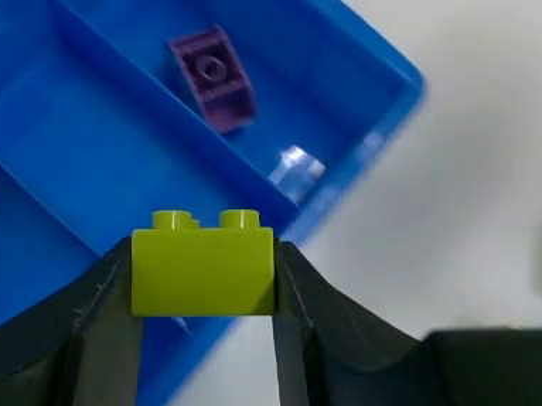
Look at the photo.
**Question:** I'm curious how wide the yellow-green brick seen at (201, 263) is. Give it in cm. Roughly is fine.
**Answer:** 2

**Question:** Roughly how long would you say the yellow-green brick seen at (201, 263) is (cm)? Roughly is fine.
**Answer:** 3

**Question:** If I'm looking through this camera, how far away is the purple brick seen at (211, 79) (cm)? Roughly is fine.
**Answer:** 31

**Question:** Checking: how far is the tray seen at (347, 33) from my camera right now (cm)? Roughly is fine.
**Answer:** 28

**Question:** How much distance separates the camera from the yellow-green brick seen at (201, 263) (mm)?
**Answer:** 128

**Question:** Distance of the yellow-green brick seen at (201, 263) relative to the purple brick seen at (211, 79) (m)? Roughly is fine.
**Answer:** 0.19

